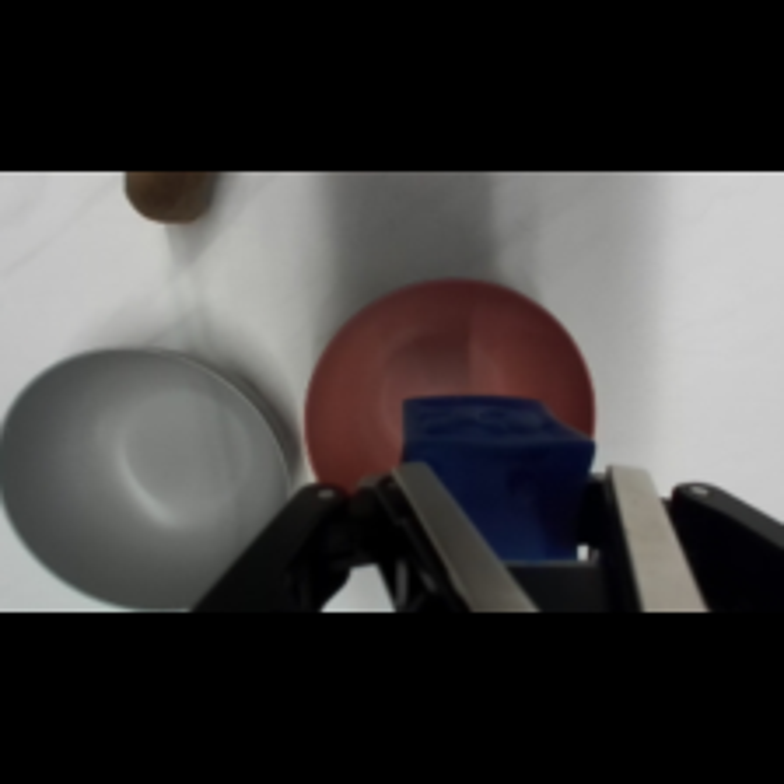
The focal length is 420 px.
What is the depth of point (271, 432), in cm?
25.0
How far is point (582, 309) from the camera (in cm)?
29.7
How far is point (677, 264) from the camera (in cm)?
29.0
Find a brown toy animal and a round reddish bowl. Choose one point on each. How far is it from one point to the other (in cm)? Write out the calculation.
Brown toy animal: at (166, 197), depth: about 22.5 cm
Round reddish bowl: at (435, 337), depth: about 29.1 cm
Difference in the image plane: about 16.4 cm
Depth difference = 29.1 - 22.5 = 6.6 cm
Distance = sqrt(difference in the image plane^2 + depth difference^2) = sqrt(16.4^2 + 6.6^2) = 17.7 cm
